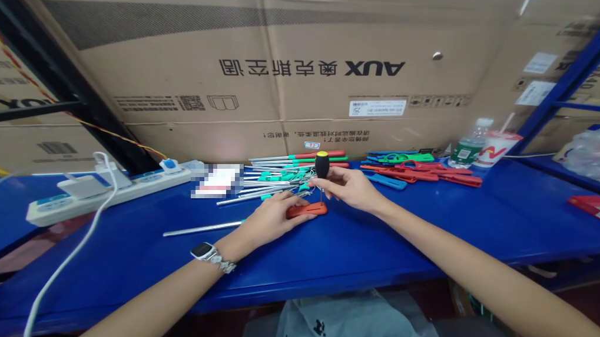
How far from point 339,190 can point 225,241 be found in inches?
7.44

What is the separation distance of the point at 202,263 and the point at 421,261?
0.31 m

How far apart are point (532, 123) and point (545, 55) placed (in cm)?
24.8

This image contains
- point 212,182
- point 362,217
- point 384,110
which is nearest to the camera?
point 362,217

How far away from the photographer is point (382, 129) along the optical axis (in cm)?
49.1

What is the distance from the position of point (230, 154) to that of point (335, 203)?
0.35 metres

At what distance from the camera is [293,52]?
37.5cm

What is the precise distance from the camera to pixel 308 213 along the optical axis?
0.36 meters

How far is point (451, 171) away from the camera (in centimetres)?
45.2

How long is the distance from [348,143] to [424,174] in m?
0.23

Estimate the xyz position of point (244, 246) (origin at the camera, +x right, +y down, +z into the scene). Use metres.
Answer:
(-0.073, 0.141, 0.278)

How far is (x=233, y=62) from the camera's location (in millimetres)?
395

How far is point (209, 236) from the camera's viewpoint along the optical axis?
395 mm

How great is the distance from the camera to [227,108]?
46.5cm

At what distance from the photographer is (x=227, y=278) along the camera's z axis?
27.1 centimetres

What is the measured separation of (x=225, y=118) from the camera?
48.3 centimetres

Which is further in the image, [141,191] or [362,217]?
[141,191]

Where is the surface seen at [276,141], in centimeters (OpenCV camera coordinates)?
(-5.9, -9.9, 52.9)

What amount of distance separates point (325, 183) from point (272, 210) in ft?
0.33

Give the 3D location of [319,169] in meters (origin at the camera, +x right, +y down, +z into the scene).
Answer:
(0.035, 0.002, 0.307)

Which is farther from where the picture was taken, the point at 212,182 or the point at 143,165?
the point at 143,165

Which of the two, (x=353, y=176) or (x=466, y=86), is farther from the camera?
(x=466, y=86)

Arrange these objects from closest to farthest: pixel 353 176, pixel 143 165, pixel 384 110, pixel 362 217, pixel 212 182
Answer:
pixel 353 176 < pixel 362 217 < pixel 384 110 < pixel 212 182 < pixel 143 165
